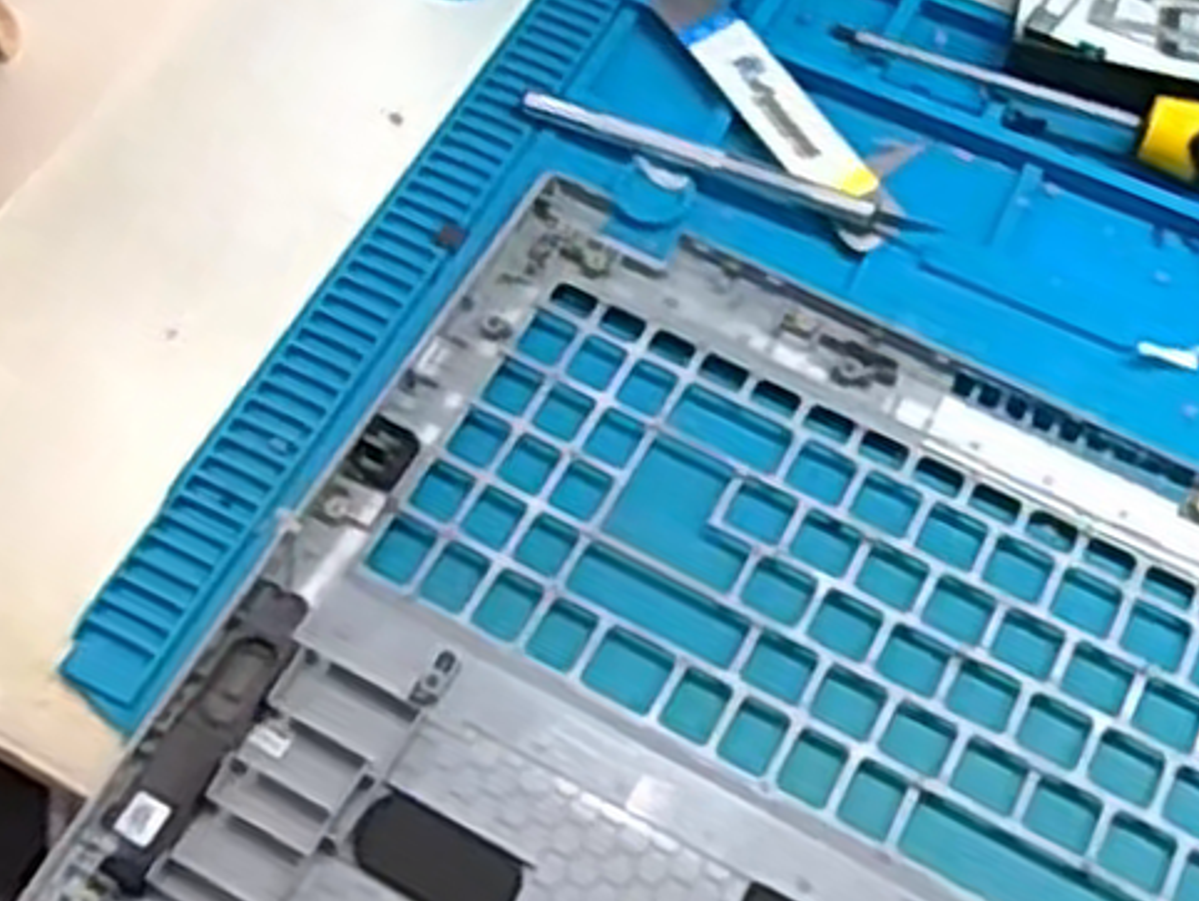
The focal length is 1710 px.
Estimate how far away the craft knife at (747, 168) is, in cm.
51.0
